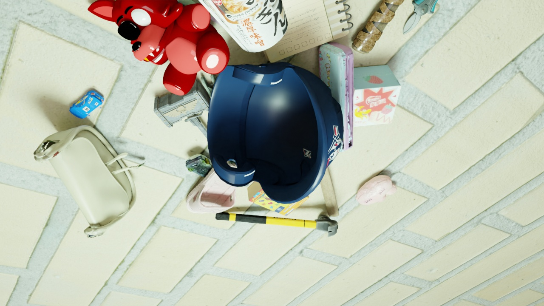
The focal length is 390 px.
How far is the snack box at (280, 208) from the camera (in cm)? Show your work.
Opposite edges: (248, 187), (303, 203)
Real span across the view ≈ 14.4 cm
Span in the image = √((303 − 248)² + (203 − 187)²) = 57 px
Distance = focal length × real span ÷ span in the image = 390 × 14.4 ÷ 57 = 98.5 cm
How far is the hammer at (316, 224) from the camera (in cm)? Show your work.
Opposite edges: (217, 213), (337, 231)
Real span across the view ≈ 31.8 cm
Span in the image = √((337 − 217)² + (231 − 213)²) = 121 px
Distance = focal length × real span ÷ span in the image = 390 × 31.8 ÷ 121 = 102.5 cm
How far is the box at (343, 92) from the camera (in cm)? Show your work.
Opposite edges: (337, 42), (343, 149)
Real span across the view ≈ 20.7 cm
Span in the image = √((343 − 337)² + (149 − 42)²) = 107 px
Distance = focal length × real span ÷ span in the image = 390 × 20.7 ÷ 107 = 75.4 cm
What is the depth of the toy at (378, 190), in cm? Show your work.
Opposite edges: (357, 201), (391, 178)
Real span across the view ≈ 10.8 cm
Span in the image = √((391 − 357)² + (201 − 178)²) = 41 px
Distance = focal length × real span ÷ span in the image = 390 × 10.8 ÷ 41 = 102.7 cm
